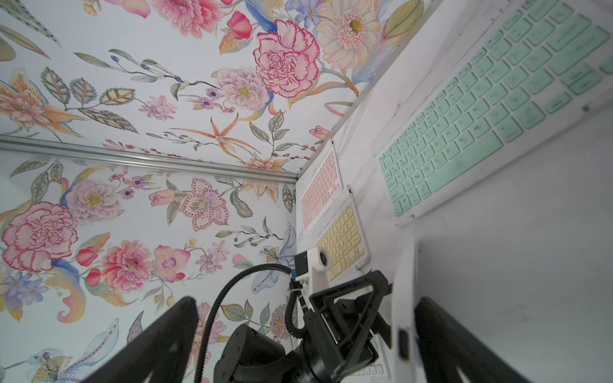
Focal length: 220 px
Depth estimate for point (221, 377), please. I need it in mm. From the viewpoint of this photo, point (221, 377) is 249 mm away.
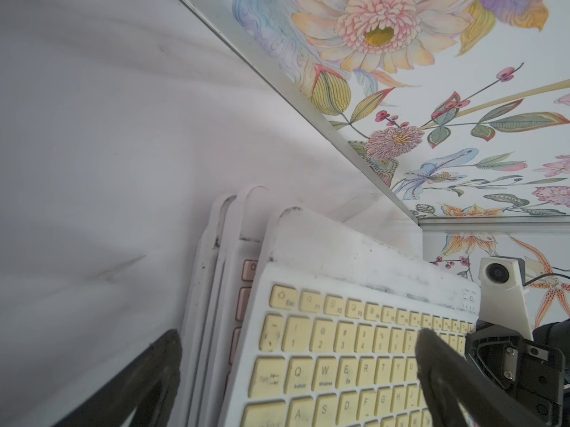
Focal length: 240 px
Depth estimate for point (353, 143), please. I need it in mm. From the viewpoint of this photo, point (353, 143) is 341 mm away.
